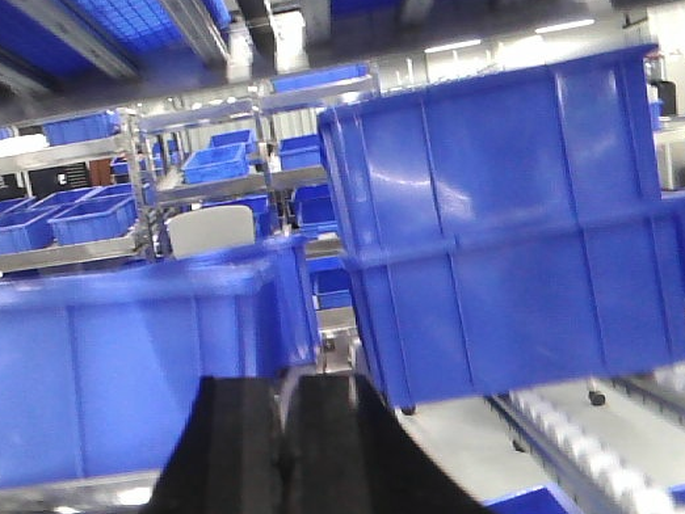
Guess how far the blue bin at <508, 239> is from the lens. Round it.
66 centimeters

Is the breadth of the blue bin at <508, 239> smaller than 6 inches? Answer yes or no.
no

